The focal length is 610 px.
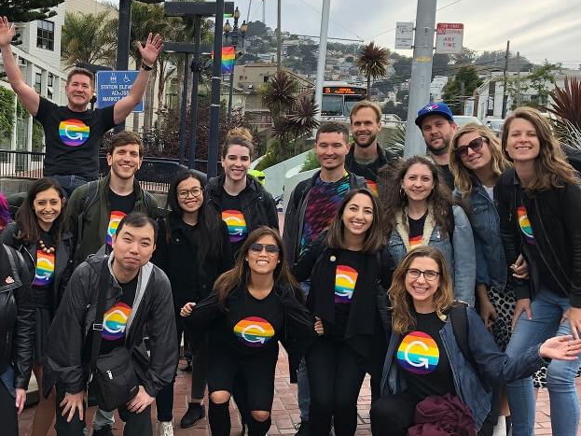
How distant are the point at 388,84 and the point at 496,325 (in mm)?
75485

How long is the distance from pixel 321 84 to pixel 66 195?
1970 cm

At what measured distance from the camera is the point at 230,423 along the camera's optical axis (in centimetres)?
405

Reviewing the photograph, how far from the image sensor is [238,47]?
33335 millimetres

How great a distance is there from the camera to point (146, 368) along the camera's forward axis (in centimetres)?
343

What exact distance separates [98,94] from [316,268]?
780 cm

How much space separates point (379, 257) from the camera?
3816 mm

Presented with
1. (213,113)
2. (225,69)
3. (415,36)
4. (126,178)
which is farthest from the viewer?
(225,69)

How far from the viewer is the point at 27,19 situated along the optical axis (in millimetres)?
26857

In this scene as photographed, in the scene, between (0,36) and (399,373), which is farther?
(0,36)

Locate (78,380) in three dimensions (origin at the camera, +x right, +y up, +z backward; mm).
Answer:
(-1129, -865, -3204)

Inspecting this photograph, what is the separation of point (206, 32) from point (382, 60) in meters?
24.3

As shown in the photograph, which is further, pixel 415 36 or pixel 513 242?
pixel 415 36

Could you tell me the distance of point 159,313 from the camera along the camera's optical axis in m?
3.41

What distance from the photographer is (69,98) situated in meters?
4.53

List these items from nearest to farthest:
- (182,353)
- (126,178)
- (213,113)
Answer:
(126,178) < (182,353) < (213,113)

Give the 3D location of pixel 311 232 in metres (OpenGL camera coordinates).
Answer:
(0.15, -0.10, -4.22)

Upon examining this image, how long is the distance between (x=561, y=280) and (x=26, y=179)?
60.0ft

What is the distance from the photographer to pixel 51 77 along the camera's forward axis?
3754 cm

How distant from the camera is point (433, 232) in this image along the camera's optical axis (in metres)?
3.73

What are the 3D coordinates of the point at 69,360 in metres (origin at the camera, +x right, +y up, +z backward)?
(-1.17, -0.76, -3.19)

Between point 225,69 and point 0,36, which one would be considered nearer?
point 0,36

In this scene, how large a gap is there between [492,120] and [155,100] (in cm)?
3860
